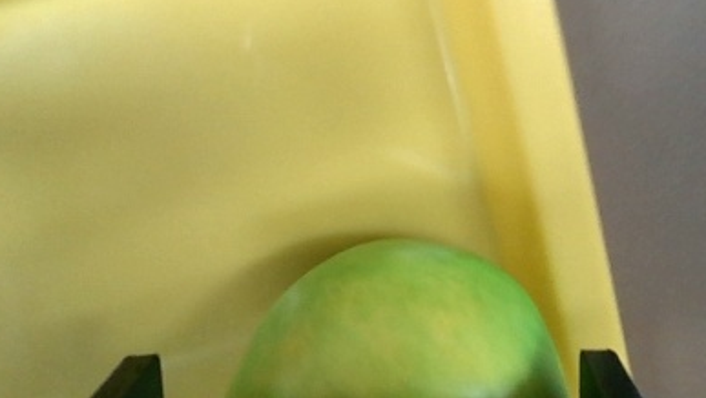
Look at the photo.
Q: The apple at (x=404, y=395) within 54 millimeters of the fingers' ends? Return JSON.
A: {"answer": true}
